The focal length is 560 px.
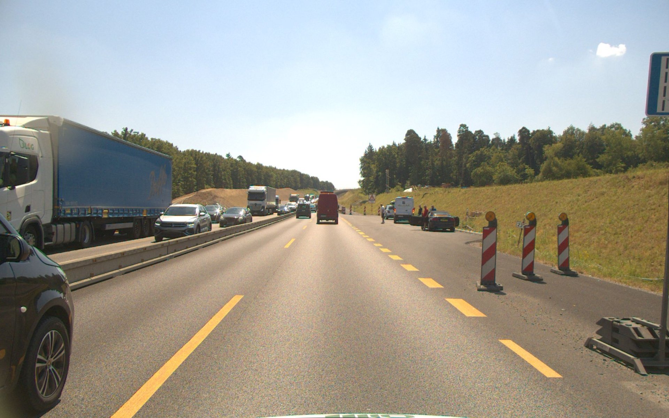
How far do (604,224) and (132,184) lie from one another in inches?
776

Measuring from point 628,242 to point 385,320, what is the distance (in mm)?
14535

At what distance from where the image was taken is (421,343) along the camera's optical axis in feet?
21.1

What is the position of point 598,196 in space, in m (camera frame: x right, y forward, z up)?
(12.65, 27.57, 0.44)

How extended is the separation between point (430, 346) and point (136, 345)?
3274 mm

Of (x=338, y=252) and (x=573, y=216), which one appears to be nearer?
(x=338, y=252)

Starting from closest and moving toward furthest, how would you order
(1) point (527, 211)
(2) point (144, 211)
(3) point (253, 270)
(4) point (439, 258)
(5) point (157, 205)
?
(3) point (253, 270), (4) point (439, 258), (2) point (144, 211), (5) point (157, 205), (1) point (527, 211)

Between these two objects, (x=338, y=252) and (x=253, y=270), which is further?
(x=338, y=252)

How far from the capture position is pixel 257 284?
11150 millimetres

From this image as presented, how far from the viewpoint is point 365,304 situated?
919cm

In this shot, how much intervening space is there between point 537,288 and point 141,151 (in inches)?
780

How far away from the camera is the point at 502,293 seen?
34.4 ft

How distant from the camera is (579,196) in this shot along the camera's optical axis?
96.5ft

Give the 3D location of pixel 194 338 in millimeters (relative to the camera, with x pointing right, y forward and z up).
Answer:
(-1678, 6488, -1457)

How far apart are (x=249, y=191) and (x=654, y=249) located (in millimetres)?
64558

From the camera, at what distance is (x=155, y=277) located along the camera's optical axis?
12.1 m

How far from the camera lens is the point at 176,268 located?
13.9m

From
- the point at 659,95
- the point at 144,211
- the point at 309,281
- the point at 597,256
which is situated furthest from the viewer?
the point at 144,211

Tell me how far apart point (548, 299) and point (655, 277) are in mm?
5124

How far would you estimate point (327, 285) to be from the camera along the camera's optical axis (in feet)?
36.4

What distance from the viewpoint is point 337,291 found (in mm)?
10490

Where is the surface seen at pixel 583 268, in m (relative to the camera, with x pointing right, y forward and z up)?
(6.88, 15.93, -1.69)

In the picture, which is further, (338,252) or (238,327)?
(338,252)
